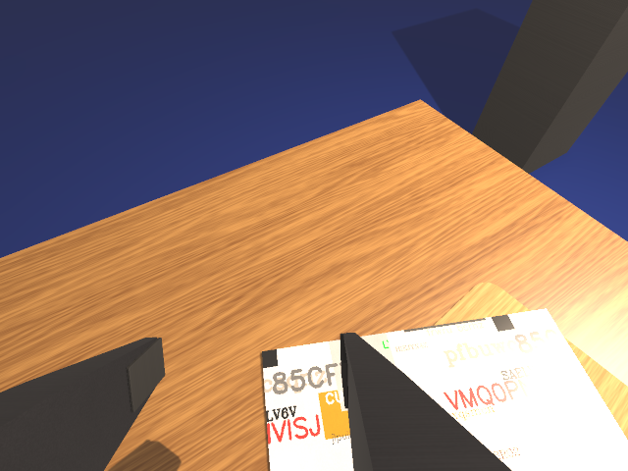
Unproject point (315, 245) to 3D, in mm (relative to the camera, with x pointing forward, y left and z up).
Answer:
(289, -1, -9)

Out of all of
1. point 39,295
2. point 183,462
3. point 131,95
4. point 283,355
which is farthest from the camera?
point 131,95

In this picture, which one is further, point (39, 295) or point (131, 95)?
point (131, 95)

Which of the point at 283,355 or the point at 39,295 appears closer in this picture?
the point at 283,355

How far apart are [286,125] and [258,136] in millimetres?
144

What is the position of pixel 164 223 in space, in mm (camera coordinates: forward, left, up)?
(300, 130, 11)

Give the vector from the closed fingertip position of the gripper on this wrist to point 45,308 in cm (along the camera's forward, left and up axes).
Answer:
(10.0, 16.6, -0.1)

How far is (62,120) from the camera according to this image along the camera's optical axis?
153.0 centimetres

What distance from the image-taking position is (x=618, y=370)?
232mm

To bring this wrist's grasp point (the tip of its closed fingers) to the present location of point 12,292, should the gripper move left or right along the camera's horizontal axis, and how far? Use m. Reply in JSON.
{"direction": "left", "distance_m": 0.196}

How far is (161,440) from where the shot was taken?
0.201 m

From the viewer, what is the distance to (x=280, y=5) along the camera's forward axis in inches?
93.93

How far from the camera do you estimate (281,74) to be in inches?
71.55

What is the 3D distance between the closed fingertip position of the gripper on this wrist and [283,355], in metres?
0.087

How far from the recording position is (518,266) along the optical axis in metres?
0.281

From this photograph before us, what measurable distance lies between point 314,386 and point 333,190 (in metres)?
0.177

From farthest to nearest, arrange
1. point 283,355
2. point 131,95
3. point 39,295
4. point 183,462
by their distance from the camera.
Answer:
point 131,95
point 39,295
point 283,355
point 183,462

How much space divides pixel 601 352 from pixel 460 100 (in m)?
1.719

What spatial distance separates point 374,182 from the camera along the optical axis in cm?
33.8

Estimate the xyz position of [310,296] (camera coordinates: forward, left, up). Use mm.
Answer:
(260, 3, -46)

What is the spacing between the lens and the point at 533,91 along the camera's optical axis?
1.141 metres

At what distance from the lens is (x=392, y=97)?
1.702 m

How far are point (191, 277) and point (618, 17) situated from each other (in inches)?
48.26

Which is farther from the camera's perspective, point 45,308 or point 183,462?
point 45,308

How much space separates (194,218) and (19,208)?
1.298m

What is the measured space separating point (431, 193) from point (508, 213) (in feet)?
0.231

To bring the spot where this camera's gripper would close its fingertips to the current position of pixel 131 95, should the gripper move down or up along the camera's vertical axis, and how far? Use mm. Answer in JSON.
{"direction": "up", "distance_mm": 721}
